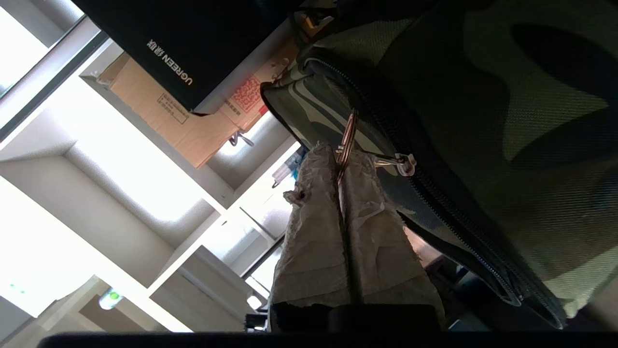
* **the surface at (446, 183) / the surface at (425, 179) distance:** 1.1 cm
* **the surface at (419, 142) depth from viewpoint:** 16.7 cm
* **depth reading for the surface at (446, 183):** 16.6 cm
